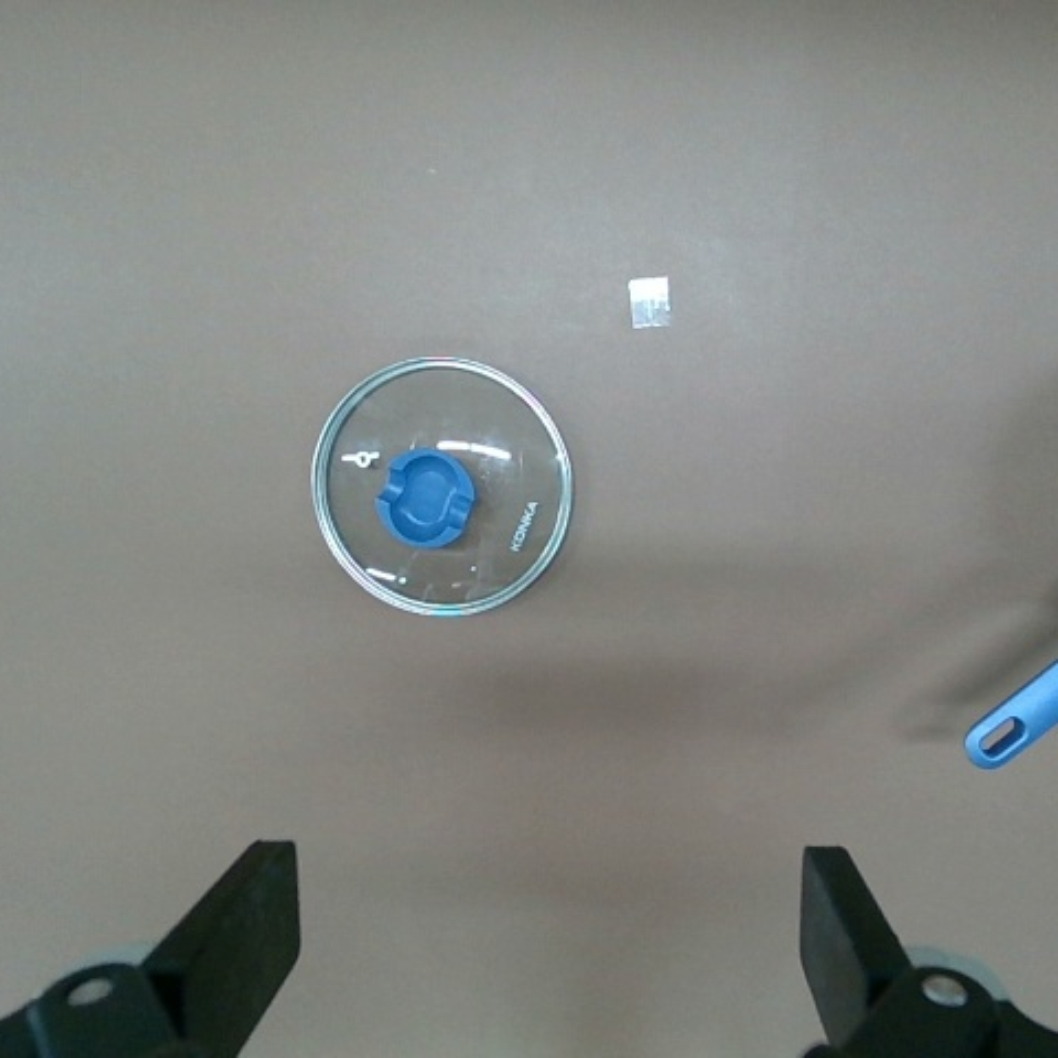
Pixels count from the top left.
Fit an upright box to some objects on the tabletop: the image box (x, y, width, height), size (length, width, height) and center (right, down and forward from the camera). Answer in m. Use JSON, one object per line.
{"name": "glass pot lid", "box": [313, 357, 260, 258], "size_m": [0.166, 0.166, 0.047], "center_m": [-0.059, -0.023, 0.551]}

